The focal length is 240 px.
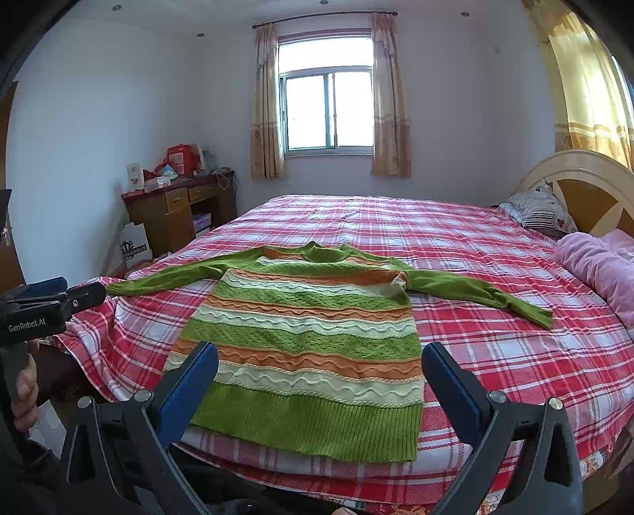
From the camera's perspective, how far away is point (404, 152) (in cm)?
201.3

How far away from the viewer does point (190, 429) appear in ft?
0.845

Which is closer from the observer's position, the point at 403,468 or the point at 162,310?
the point at 403,468

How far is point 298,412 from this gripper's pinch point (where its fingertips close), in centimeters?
19.6

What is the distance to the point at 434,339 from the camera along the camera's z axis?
351mm

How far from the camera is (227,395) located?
0.293 metres

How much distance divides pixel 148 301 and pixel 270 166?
2.201 m

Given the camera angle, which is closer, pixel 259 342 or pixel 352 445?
pixel 352 445

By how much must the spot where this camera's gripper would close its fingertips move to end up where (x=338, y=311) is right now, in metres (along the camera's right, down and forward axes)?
(0.032, 0.033, 0.296)

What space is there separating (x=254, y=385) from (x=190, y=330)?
179mm

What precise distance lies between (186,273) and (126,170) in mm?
2000

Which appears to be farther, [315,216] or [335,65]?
[335,65]

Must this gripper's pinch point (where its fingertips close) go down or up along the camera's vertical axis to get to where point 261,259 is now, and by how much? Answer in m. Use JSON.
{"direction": "up", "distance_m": 0.073}

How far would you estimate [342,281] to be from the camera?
528 mm

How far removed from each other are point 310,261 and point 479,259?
50.4 cm

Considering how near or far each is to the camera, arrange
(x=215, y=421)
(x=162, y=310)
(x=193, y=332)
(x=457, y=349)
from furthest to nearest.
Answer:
(x=162, y=310), (x=193, y=332), (x=457, y=349), (x=215, y=421)

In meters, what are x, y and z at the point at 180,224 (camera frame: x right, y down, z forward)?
(-1.173, -0.412, 1.787)

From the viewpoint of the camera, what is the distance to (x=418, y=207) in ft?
4.200

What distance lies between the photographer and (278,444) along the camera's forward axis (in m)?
0.234

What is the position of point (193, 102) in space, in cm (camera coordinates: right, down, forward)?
(-155.3, -208.6, 213.7)

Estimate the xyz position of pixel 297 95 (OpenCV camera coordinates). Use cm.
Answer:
(-24.1, -190.4, 210.2)

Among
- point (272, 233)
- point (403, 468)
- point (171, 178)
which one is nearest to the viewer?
point (403, 468)

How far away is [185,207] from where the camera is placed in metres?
1.809

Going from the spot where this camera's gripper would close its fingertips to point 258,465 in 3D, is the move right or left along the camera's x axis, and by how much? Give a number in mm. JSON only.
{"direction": "left", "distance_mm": 79}

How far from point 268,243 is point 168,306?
0.395m

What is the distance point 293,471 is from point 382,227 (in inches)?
33.64

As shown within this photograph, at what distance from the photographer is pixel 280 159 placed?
228.8 centimetres
